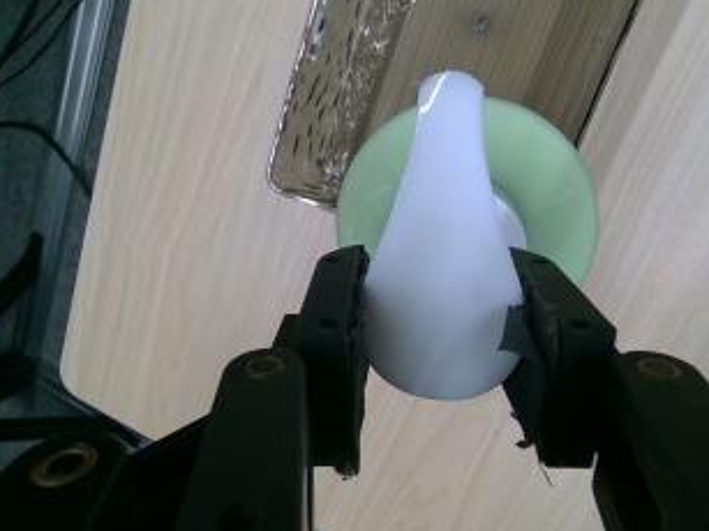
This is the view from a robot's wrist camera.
Looking at this photo, what's the depth of pixel column 366, row 520? Answer: 16.7 inches
Now find how far pixel column 269, row 338 is from the tray seen at column 345, row 91. Answer: 7.9 inches
If you stretched a string from pixel column 8, row 405 straight to pixel column 19, row 51, how long would it be? Answer: 35.3 inches
Depth check: which is nearer the camera, pixel column 118, row 268 or the tray seen at column 345, row 91? Answer: The tray seen at column 345, row 91
How much extra depth does pixel column 269, row 338 have over pixel column 430, row 167? Answer: 12.5 inches
